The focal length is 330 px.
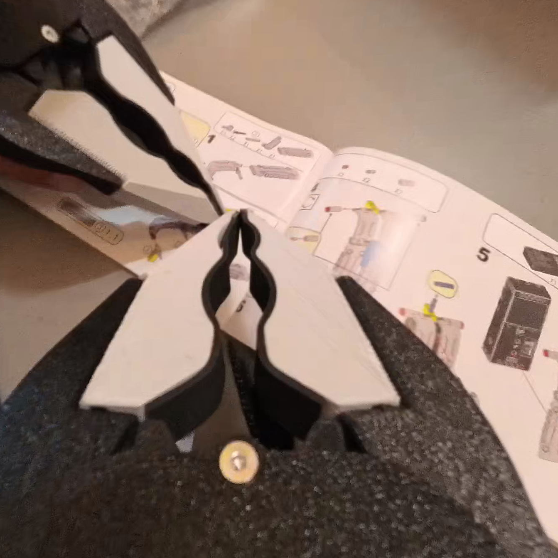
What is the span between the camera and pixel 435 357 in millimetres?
79

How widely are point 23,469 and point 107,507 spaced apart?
1.8 centimetres

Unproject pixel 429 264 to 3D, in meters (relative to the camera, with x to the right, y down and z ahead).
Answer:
(0.080, -0.010, 0.192)

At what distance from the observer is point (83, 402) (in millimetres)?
63

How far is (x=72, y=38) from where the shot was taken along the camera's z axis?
0.12 m

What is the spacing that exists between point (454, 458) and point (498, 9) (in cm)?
32.1

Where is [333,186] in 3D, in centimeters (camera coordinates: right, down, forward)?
(3.2, -5.7, 19.9)

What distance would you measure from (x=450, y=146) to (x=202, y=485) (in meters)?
0.23

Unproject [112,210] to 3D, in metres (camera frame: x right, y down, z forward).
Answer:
(-0.101, -0.043, 0.190)

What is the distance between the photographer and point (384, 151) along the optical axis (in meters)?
0.21

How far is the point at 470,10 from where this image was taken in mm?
245

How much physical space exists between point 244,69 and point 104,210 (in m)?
0.14

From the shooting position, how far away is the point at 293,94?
0.22 meters

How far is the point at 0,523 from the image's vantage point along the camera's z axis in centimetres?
4.8

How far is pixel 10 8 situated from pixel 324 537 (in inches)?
6.73

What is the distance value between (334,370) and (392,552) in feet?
0.10

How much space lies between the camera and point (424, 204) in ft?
0.65

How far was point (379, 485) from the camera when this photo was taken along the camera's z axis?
0.05 metres
